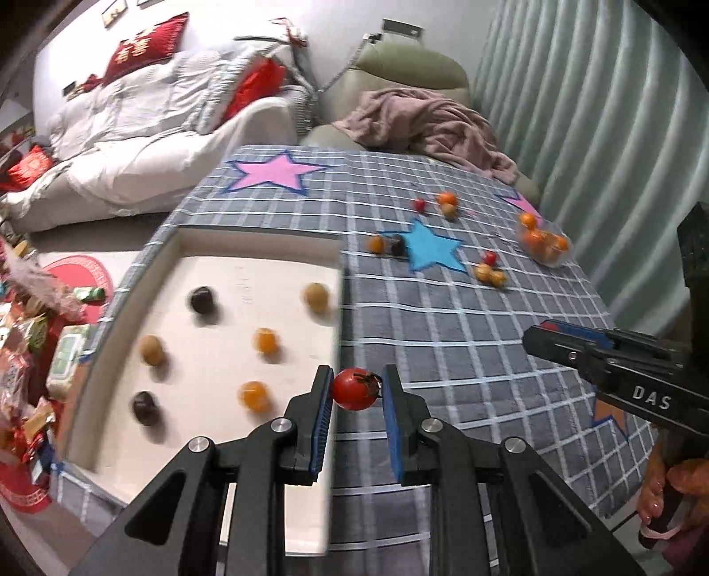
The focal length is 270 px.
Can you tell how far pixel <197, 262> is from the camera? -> Approximately 27.8 centimeters
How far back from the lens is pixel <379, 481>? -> Approximately 16.7 centimeters
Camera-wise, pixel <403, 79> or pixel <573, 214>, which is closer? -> Pixel <573, 214>
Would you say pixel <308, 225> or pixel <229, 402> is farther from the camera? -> Pixel <308, 225>
